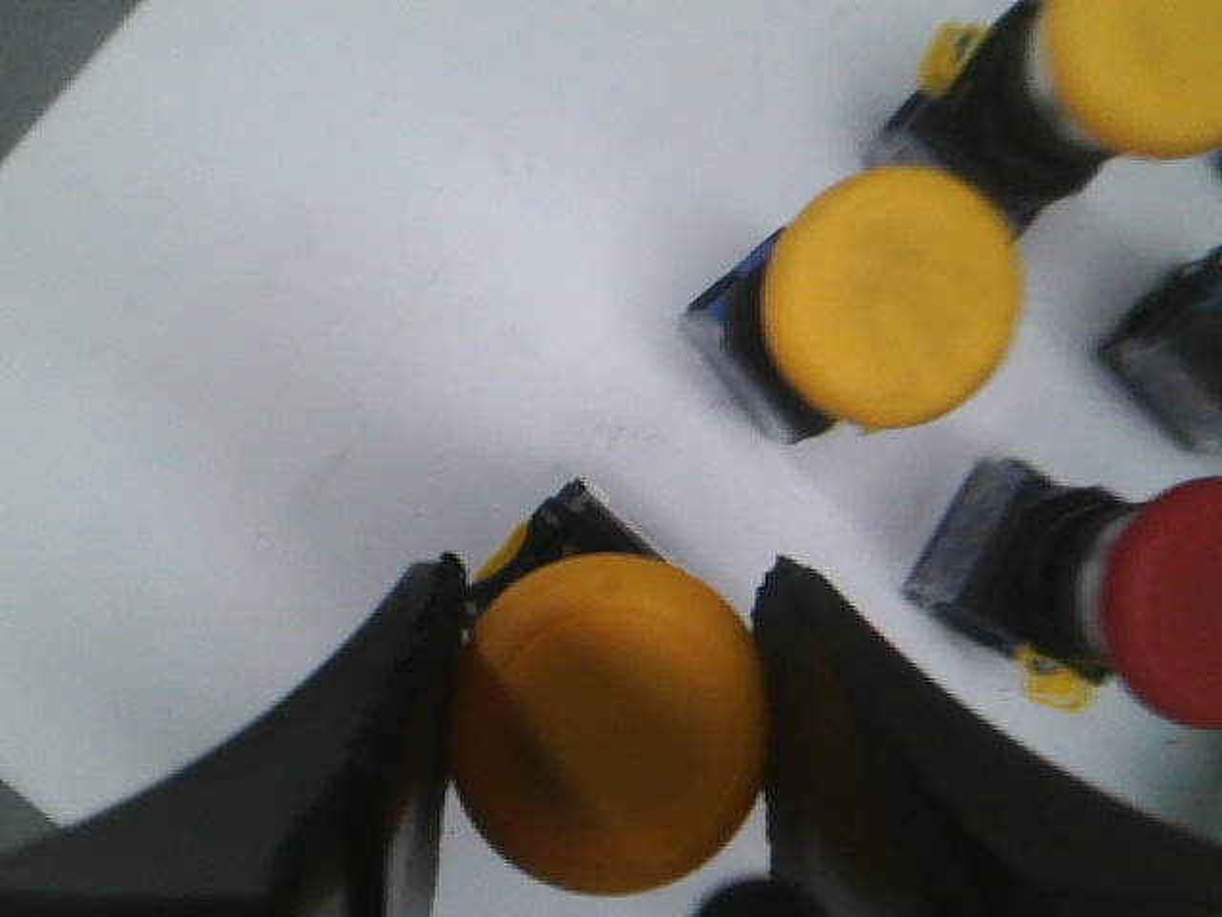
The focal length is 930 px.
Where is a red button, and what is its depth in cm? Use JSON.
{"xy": [1165, 564], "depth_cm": 14.1}
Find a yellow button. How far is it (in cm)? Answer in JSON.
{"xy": [892, 281], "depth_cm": 13.7}
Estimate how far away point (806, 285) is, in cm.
13.7
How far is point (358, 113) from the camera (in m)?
0.206
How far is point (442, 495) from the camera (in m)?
0.207
